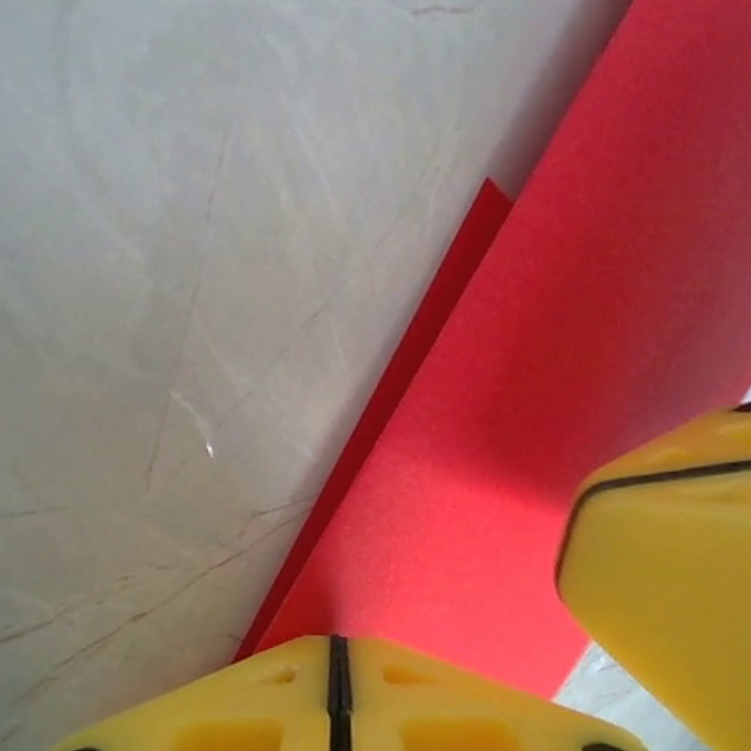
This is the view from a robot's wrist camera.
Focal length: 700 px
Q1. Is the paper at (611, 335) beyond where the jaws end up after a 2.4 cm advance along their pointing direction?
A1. yes

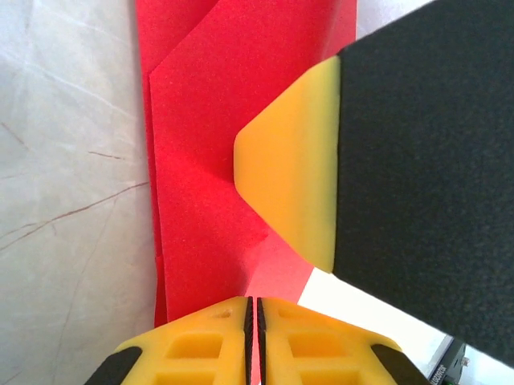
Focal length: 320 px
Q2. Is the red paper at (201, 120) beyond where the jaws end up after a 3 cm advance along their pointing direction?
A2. no

